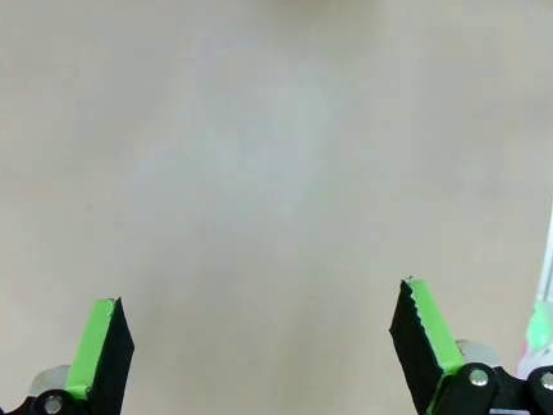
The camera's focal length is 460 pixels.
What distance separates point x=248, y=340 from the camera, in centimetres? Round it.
30

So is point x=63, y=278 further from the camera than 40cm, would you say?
No.

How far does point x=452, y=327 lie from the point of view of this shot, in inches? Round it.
13

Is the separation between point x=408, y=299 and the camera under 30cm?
Yes.

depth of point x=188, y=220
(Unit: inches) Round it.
12

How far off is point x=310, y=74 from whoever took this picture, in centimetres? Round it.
31

